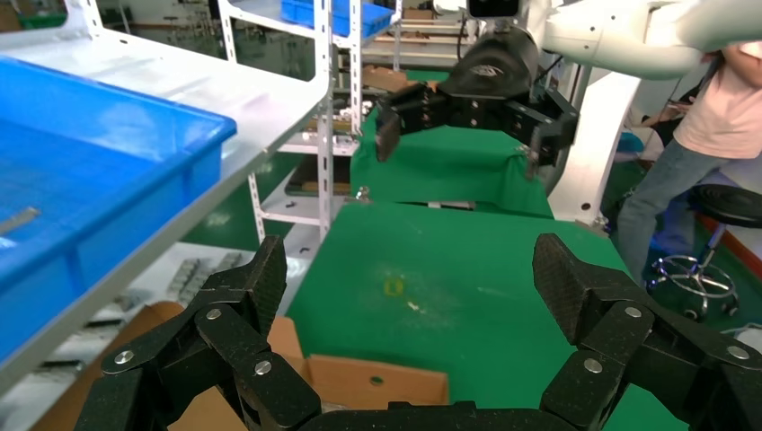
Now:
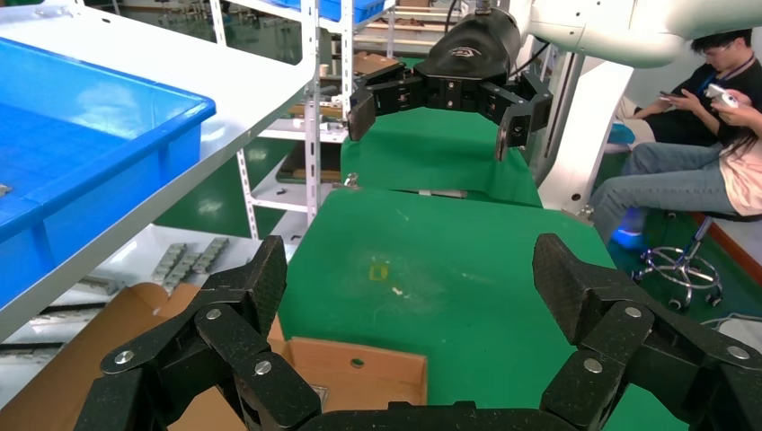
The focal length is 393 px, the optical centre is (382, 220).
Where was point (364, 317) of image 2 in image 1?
[381, 333]
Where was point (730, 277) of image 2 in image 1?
[745, 285]
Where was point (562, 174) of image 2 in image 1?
[571, 183]
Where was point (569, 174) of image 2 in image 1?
[578, 183]
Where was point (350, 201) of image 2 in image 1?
[363, 215]
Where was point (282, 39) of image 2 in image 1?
[288, 53]
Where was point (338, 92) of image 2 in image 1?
[346, 105]
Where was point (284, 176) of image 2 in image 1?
[293, 189]
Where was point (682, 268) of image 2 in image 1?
[696, 276]
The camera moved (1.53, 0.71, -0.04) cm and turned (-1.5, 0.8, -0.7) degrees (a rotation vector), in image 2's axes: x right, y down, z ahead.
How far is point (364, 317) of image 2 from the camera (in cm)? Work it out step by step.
Same point in image 1: (381, 333)
Lens distortion: small
With the camera's turn undone = (381, 333) rotated by (1.5, -0.8, 0.7) degrees = (374, 322)
Disparity in x = 374 - 364 = 10 px
Pixels from centre = 374 - 382 = -8 px
Depth = (focal length * move right - pixels from centre * move ahead) / disparity = (393 * 1.53 - (-8) * (-0.04)) / 10 = (601.29 - 0.32) / 10 = 600.97 / 10 = 60.1 cm
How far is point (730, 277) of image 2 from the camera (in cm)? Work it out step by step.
Same point in image 1: (745, 285)
Lens distortion: small
With the camera's turn undone = (745, 285) rotated by (1.5, -0.8, 0.7) degrees = (733, 278)
Disparity in x = 733 - 730 = 3 px, too small to triangulate
Estimated depth: about 198.8 cm
